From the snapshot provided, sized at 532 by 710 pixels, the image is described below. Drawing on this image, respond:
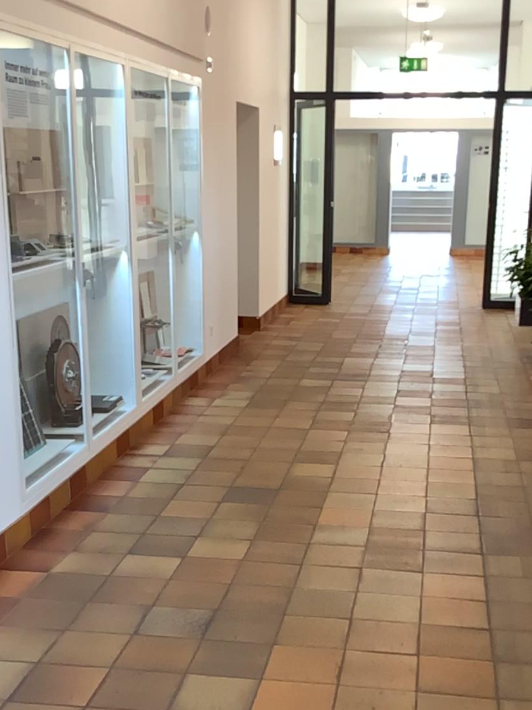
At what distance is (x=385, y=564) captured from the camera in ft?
13.7

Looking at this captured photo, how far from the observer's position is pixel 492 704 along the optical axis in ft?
10.1

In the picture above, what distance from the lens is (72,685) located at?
10.5ft

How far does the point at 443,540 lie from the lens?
442 centimetres

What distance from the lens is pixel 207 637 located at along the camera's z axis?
11.7 ft

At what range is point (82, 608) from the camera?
149 inches

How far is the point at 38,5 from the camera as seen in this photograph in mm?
4508

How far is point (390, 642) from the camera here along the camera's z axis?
350 cm

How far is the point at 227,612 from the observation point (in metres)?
3.75
